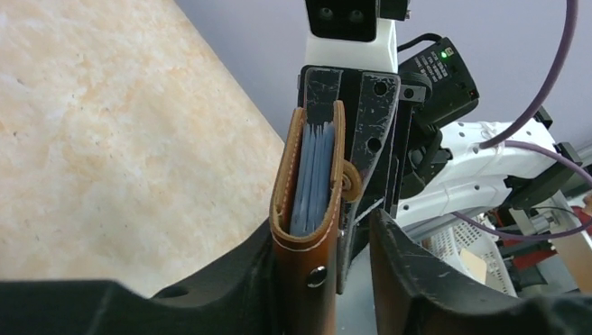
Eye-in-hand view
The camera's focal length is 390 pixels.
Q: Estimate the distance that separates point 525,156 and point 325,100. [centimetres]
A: About 31.7 cm apart.
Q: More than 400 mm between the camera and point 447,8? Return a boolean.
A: true
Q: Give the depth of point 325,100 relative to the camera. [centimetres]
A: Around 22.4 cm.
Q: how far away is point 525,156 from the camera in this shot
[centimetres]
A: 42.3 cm, roughly.
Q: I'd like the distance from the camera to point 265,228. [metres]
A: Somewhere near 0.120 m.
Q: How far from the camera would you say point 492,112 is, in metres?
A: I'd say 0.708 m.
